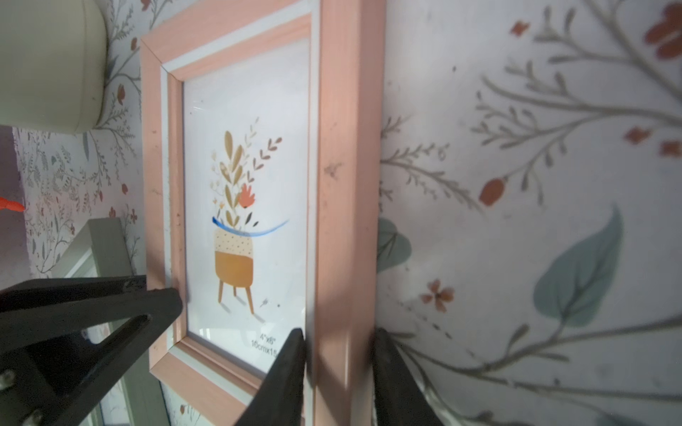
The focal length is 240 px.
How far away from the viewer does point [195, 88] sit? Use millimeters. Return JSON.
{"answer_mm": 142}
Of point [70, 210] and point [344, 201], which has the smaller depth? Return JSON.
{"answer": "point [344, 201]"}
I'm trying to figure out if point [241, 207] or point [298, 158] is closer to the camera. Which? Return JSON.
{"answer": "point [298, 158]"}
Estimate depth: point [567, 142]. Use millimeters. Return JSON.
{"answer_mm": 66}
Estimate the camera's range to point [385, 325]. Use millimeters. Return JSON.
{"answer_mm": 97}
